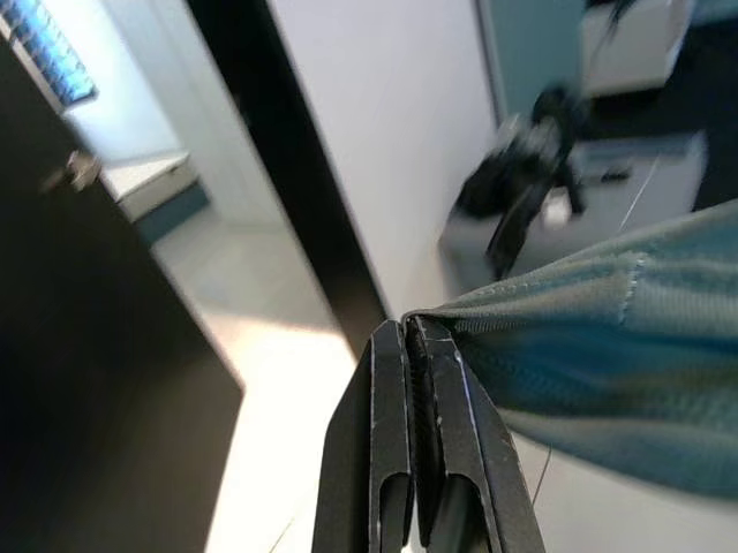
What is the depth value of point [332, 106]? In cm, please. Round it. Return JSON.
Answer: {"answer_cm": 82}
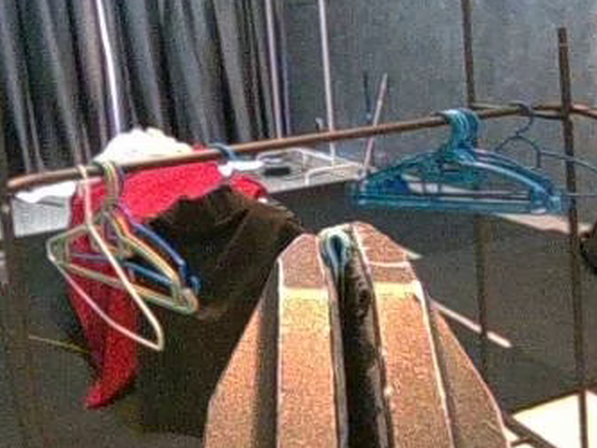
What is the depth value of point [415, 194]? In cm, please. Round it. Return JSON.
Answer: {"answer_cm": 123}
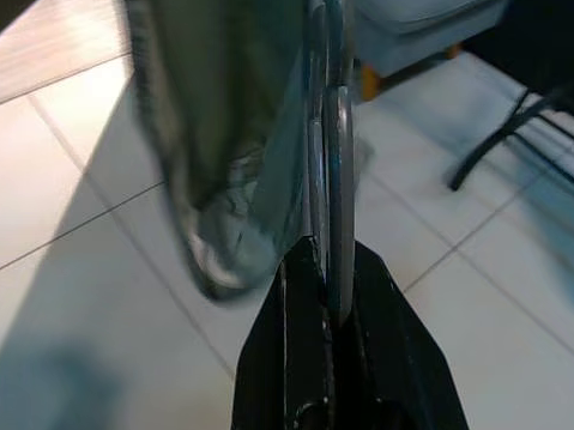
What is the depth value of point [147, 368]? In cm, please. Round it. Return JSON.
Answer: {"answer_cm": 85}
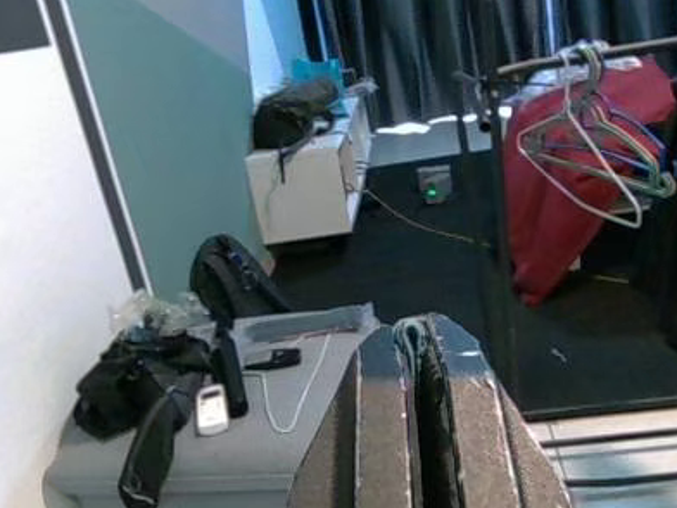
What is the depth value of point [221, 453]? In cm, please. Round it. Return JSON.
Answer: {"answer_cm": 102}
